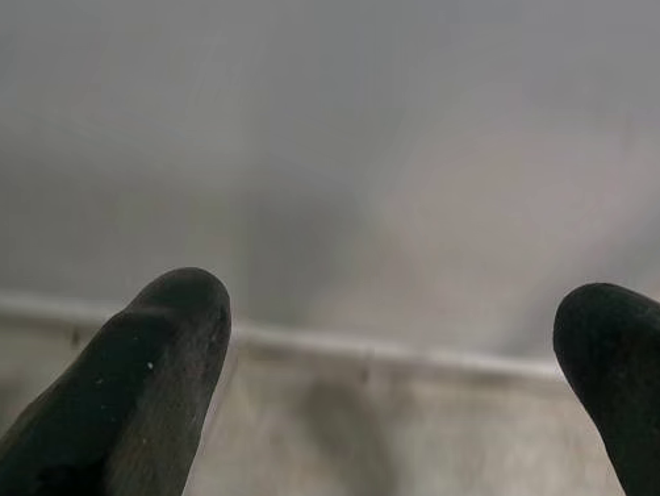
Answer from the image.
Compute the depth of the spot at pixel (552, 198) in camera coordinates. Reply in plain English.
That's 383 millimetres.
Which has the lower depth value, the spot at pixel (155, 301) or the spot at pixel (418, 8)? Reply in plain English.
Looks like the spot at pixel (155, 301).
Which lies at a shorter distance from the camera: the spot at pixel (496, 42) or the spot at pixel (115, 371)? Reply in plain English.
The spot at pixel (115, 371) is nearer the lens.
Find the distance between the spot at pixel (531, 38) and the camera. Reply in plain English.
About 269 millimetres from the camera.
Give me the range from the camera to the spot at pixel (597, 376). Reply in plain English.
Roughly 86 millimetres.
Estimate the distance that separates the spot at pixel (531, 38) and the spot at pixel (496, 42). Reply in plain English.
Approximately 18 millimetres.
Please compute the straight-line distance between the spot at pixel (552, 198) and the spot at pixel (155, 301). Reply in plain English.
About 355 millimetres apart.
